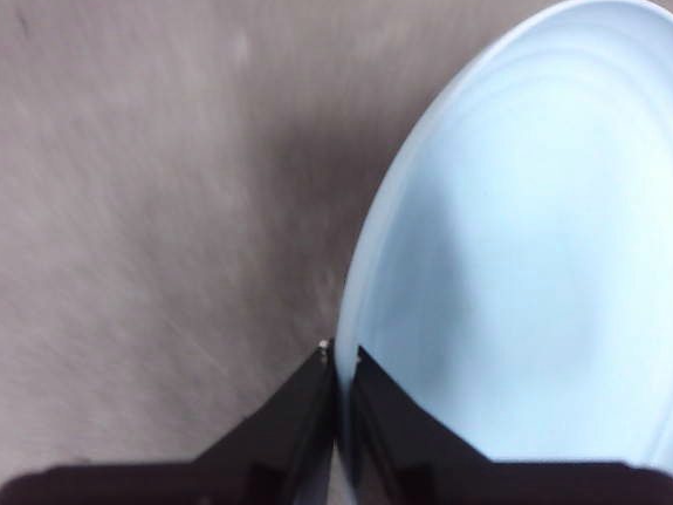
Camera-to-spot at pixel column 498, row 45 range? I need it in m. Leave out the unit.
0.148
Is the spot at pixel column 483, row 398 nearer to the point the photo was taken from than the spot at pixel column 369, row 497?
No.
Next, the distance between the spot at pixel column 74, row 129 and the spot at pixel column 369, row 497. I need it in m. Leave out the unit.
0.285
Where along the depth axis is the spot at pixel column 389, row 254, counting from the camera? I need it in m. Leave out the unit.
0.144
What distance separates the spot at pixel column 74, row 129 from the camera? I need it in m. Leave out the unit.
0.305
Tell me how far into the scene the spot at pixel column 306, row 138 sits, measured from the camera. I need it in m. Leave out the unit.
0.294
